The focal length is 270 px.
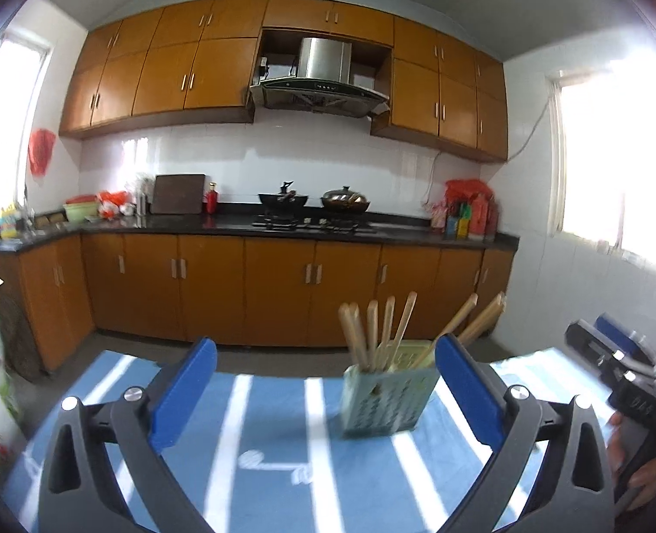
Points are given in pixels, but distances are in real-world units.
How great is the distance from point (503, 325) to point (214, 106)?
8.700ft

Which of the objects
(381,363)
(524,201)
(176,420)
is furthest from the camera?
(524,201)

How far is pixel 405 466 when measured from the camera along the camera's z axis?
29.7 centimetres

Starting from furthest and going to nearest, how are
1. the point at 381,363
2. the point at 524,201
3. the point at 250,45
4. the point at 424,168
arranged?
the point at 424,168 > the point at 524,201 > the point at 250,45 > the point at 381,363

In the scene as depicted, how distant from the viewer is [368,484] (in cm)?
26.8

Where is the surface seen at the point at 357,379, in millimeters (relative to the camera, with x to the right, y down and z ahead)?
(37, 142, 314)

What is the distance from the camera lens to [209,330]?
58.30 inches

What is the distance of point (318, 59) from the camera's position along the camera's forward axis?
1374 millimetres

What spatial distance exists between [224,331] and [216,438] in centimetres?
128.1

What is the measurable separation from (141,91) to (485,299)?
2.908 m

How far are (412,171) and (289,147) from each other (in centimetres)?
100.1

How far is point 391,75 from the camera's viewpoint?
4.739 feet

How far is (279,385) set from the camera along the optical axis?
46.2cm

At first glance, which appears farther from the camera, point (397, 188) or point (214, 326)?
point (397, 188)

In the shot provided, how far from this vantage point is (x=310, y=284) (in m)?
1.510

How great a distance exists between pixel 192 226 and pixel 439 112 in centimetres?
181.1

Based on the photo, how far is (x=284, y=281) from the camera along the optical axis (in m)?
1.477

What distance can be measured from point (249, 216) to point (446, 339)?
5.971ft

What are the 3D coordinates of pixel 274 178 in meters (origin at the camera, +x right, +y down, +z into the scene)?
(-0.395, -0.646, 1.860)

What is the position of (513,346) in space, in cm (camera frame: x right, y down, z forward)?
(147.3, 63.6, 167.4)

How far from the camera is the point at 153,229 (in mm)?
1260

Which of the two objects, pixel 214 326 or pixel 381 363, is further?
pixel 214 326

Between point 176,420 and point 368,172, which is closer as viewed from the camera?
point 176,420
